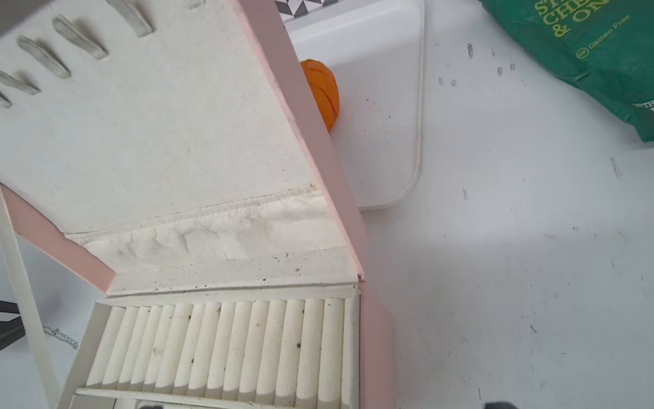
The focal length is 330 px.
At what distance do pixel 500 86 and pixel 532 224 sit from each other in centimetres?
12.7

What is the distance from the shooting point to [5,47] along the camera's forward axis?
0.429 ft

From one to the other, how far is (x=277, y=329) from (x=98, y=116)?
141 millimetres

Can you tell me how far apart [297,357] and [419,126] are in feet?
0.719

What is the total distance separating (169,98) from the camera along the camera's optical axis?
14.4cm

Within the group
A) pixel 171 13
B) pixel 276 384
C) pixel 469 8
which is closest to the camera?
pixel 171 13

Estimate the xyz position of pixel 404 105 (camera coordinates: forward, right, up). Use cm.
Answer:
(33.5, 7.4, 8.8)

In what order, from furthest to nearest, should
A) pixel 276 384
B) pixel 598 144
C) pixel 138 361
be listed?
1. pixel 598 144
2. pixel 138 361
3. pixel 276 384

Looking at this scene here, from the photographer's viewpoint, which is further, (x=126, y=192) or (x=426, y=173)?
(x=426, y=173)

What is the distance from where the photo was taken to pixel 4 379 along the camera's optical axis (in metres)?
0.348

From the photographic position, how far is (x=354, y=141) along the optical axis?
1.098ft

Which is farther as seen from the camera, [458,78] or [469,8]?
[469,8]

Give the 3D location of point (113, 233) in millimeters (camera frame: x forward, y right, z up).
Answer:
(215, -148, -19)

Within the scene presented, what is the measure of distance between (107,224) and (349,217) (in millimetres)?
167

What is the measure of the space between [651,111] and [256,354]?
294 mm

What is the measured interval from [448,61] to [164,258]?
1.018ft

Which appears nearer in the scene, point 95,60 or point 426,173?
point 95,60

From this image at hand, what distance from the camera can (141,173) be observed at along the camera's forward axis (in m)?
0.177

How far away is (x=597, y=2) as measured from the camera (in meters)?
0.290

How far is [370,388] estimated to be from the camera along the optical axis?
0.167 meters

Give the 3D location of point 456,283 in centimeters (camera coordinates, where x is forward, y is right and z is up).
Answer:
(24.2, 9.1, -5.3)

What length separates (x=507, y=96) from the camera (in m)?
0.303

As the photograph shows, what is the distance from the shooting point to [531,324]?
0.216 m
